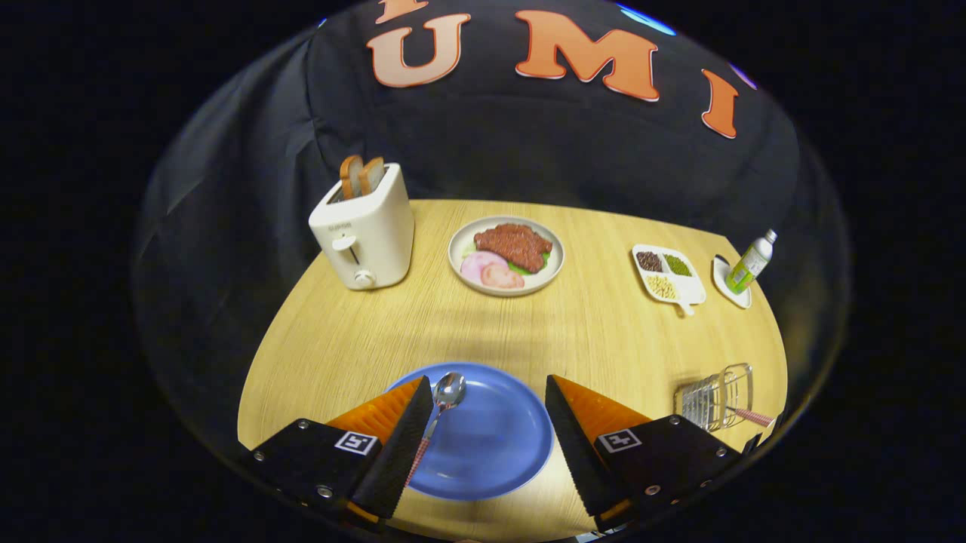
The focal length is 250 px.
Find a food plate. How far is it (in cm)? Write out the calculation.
Pixel: (506, 256)
Opposite edges: (448, 256), (564, 256)
Size in pixels = 564 − 448 = 116 px
True size ≈ 20.7 cm
Distance from the camera = focal length × true size ÷ size in pixels = 250 × 20.7 ÷ 116 = 44.6 cm
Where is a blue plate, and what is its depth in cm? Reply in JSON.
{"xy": [490, 441], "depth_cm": 22.3}
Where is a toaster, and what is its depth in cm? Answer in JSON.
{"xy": [365, 230], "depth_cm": 29.8}
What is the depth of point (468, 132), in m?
0.54
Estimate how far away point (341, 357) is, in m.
0.30
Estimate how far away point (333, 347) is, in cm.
31.2
